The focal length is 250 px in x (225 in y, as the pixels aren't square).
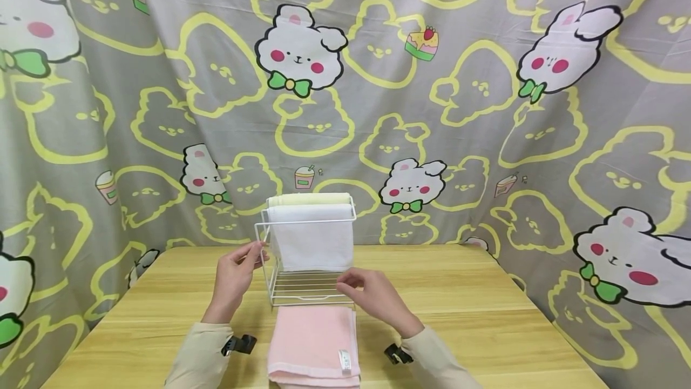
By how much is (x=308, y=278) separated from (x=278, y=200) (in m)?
0.249

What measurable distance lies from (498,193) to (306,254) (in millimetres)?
537

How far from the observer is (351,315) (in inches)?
21.67

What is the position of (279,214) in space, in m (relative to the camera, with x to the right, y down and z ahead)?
(-0.135, 0.043, 0.510)

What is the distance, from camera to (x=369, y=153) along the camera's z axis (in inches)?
27.31

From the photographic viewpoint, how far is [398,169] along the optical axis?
726 mm

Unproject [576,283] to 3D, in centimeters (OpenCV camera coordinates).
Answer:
(48.5, 20.5, 52.7)

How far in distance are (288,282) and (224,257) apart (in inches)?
9.55

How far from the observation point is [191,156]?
640 mm

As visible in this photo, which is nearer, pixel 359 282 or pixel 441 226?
pixel 359 282

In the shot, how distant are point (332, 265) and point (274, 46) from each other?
555 millimetres

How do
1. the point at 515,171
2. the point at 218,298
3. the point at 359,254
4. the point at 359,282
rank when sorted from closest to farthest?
the point at 218,298 < the point at 359,282 < the point at 515,171 < the point at 359,254

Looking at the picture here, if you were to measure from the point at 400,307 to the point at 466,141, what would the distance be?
536 mm

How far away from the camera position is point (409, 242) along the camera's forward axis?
2.703 ft

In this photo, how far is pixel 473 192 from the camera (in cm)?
75.6

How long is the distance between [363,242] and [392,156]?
12.69 inches

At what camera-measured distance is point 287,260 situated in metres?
0.563

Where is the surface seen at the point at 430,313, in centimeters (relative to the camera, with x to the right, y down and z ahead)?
(20.1, 30.9, 59.4)

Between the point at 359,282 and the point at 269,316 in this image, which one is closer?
the point at 359,282

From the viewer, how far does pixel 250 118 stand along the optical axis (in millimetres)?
616

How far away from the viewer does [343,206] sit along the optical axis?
1.716 ft

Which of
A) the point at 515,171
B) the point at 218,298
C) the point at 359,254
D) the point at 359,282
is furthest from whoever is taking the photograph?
the point at 359,254
